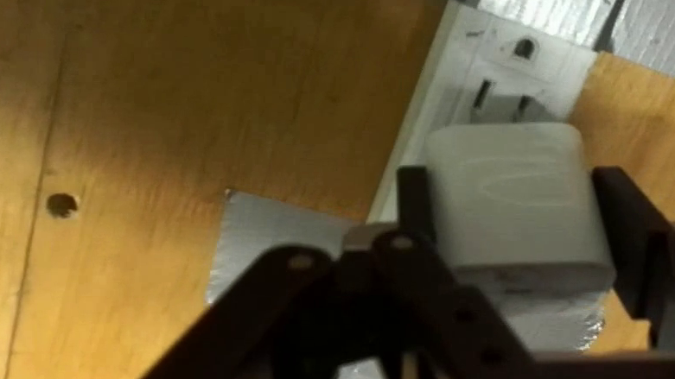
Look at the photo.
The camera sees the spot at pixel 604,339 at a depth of 245 millimetres.
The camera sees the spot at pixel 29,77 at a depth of 210 millimetres.
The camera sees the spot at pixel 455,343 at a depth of 85 millimetres.
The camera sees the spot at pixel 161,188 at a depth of 224 millimetres.
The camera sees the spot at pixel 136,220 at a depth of 229 millimetres.
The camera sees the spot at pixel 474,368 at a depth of 80 millimetres.
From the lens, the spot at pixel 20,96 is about 213 millimetres away.
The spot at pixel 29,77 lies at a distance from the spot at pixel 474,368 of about 181 millimetres.
